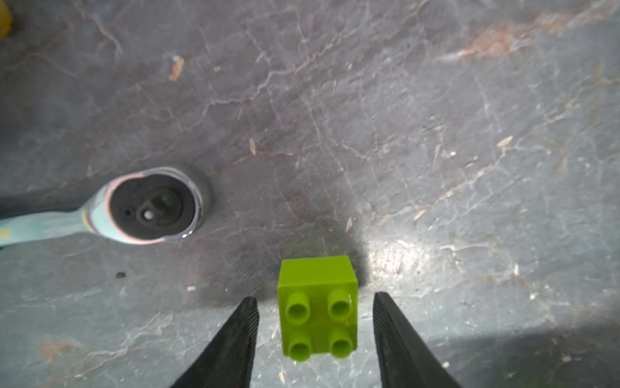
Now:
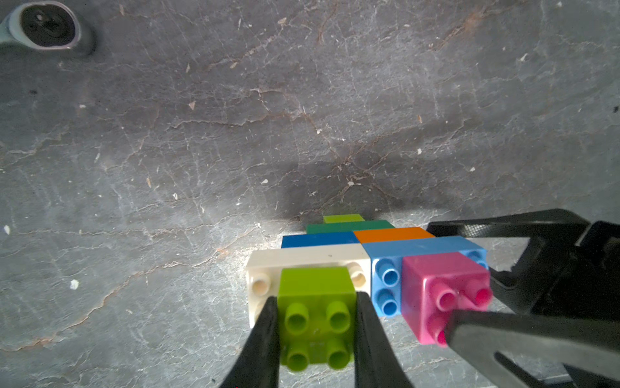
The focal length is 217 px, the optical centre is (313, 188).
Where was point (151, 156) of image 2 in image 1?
hidden
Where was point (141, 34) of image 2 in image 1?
[281, 181]
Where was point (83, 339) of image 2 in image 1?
out of view
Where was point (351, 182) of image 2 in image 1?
[567, 358]
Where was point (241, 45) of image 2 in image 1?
[434, 184]
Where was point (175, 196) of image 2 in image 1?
out of view
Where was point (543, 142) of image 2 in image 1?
out of view
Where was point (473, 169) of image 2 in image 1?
out of view
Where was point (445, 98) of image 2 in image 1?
out of view
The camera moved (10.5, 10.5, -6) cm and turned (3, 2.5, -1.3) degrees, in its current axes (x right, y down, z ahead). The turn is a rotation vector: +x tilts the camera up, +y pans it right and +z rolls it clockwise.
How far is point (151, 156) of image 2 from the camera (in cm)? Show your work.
Match in image 1: hidden, so can't triangulate
Estimated depth ~ 16.7 cm
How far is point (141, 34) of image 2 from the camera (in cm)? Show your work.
Match in image 1: (281, 181)
Lens distortion: small, but non-square pixels can throw off triangulation
Estimated depth ~ 15.4 cm
